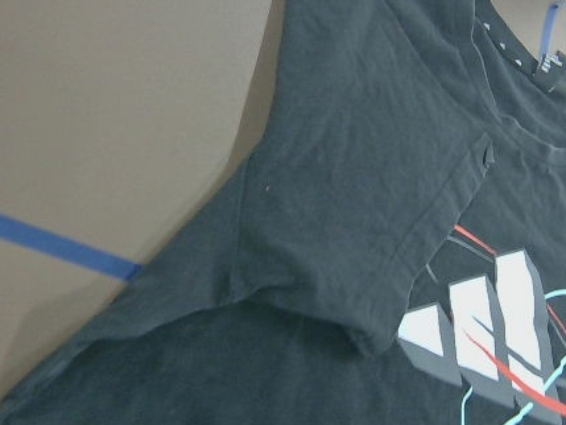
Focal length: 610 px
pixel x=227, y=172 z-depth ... 335 millimeters
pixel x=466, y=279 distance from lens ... 408 millimeters
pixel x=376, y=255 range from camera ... 363 millimeters
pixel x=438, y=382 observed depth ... 378 millimeters
